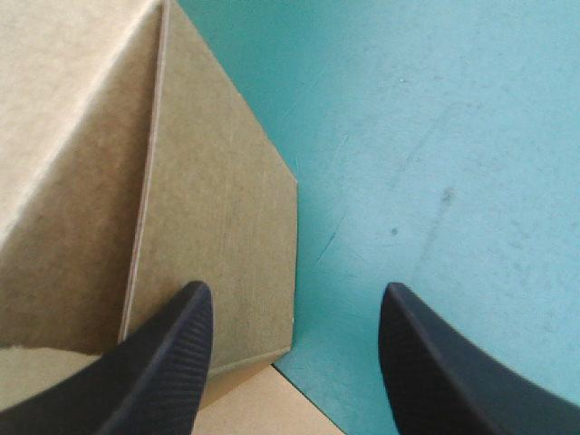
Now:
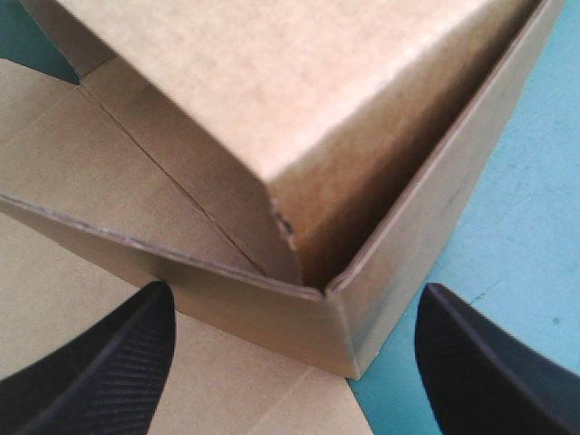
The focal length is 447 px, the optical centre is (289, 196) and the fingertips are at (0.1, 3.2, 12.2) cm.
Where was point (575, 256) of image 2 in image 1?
[393, 172]
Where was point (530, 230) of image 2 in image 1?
[354, 165]
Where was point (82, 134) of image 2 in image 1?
out of view
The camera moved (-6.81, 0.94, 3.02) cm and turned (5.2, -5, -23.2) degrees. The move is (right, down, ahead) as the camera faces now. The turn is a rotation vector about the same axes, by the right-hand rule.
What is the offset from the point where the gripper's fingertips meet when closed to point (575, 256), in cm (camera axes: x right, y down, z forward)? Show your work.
Match in image 1: (393, 172)
Lens distortion: small
With the camera's turn undone = (393, 172) rotated by (-5.2, 5, 23.2) degrees = (427, 264)
Parallax in x = 427 - 575 = -148 px
Pixels from centre = 427 - 289 = 138 px
Depth = (focal length * move right - pixels from centre * move ahead) / parallax = (447 * (-6.81) - 138 * 3.02) / (-148) = (-3044.07 - 416.76) / (-148) = -3460.83 / (-148) = 23.4 cm
Right of the camera ≈ 14.8 cm
Down from the camera ≈ 3.1 cm
From the fingertips = (right, down, depth) - fingertips = (14.8, 3.1, 23.4) - (0.1, 3.2, 12.2) = (14.7, -0.1, 11.2) cm
Between the fingers? no
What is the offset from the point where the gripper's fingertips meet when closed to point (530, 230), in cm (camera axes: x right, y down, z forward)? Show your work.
Match in image 1: (354, 165)
Lens distortion: small
With the camera's turn undone = (354, 165) rotated by (-5.2, 5, 23.2) degrees = (392, 241)
Parallax in x = 392 - 530 = -138 px
Pixels from centre = 392 - 289 = 103 px
Depth = (focal length * move right - pixels from centre * move ahead) / parallax = (447 * (-6.81) - 103 * 3.02) / (-138) = (-3044.07 - 311.06) / (-138) = -3355.13 / (-138) = 24.3 cm
Right of the camera = (x - centre x) * depth / focal length = (530 - 289) * 24.3 / 447 = 13.1 cm
Down from the camera = (y - centre y) * depth / focal length = (230 - 196) * 24.3 / 447 = 1.8 cm
From the fingertips = (right, down, depth) - fingertips = (13.1, 1.8, 24.3) - (0.1, 3.2, 12.2) = (13.0, -1.4, 12.1) cm
Between the fingers? no
